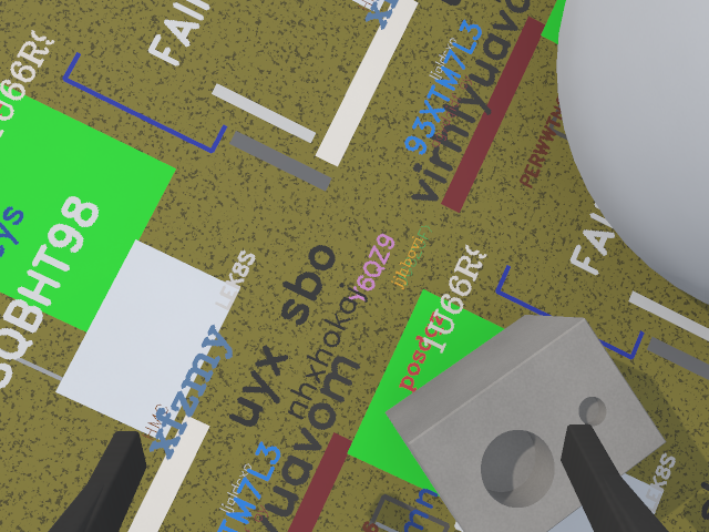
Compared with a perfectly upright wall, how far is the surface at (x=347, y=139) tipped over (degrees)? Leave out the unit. 90
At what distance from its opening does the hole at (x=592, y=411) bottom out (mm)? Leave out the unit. 4
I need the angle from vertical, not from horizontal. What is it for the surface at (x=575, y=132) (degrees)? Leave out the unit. 15
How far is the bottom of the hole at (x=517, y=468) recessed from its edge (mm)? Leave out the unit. 13
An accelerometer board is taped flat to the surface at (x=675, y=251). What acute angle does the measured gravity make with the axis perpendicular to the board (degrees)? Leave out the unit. 76
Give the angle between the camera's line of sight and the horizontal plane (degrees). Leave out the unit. 84
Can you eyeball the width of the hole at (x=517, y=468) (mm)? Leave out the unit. 22
